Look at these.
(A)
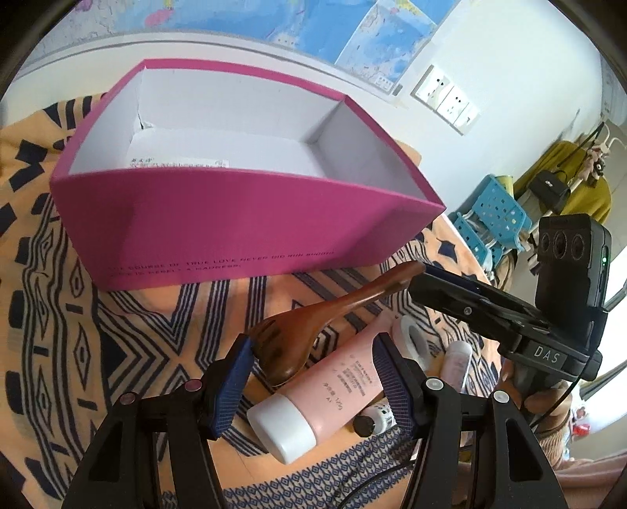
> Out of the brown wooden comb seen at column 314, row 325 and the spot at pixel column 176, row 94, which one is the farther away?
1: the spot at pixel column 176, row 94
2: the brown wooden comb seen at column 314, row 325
1
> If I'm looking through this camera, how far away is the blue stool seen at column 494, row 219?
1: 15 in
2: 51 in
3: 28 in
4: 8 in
3
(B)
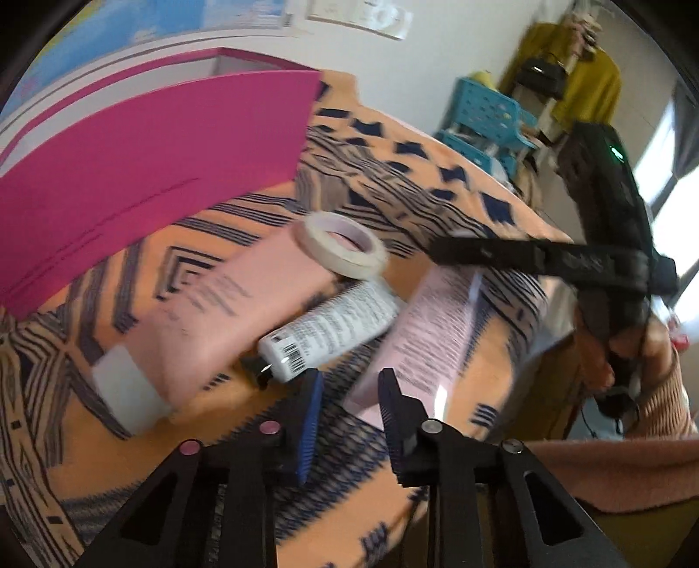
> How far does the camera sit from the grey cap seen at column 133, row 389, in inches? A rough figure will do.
3 in
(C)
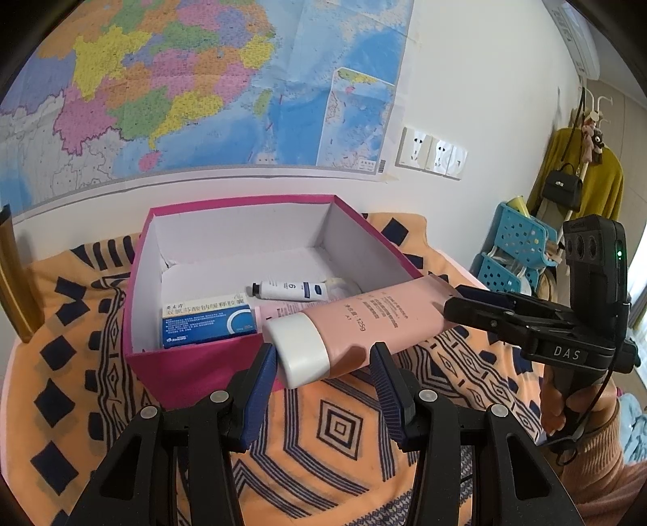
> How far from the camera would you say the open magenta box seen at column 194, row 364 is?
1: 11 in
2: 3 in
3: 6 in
3
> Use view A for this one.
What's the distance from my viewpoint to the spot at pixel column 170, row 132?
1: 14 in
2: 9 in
2
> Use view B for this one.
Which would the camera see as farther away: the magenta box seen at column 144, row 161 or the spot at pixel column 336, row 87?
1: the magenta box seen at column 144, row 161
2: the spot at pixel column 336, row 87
2
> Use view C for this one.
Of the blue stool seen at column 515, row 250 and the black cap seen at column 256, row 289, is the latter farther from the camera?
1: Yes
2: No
2
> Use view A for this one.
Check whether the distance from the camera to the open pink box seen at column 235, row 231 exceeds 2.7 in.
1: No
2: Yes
2
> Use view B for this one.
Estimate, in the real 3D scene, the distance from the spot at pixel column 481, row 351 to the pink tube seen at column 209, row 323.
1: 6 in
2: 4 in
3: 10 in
1
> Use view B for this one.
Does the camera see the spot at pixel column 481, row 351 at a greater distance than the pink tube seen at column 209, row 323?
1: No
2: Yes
2
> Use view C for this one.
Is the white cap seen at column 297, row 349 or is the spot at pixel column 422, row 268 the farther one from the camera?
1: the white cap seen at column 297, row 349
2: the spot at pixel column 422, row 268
2
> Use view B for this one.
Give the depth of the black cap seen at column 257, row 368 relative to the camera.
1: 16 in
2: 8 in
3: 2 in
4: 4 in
4
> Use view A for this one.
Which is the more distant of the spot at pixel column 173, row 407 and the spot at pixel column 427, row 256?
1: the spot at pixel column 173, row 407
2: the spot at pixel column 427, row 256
2
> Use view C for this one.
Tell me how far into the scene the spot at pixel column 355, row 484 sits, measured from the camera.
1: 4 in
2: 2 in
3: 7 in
3
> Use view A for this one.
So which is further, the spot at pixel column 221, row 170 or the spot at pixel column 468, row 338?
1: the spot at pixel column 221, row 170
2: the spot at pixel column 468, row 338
2
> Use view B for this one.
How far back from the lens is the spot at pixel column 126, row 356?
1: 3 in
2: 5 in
1
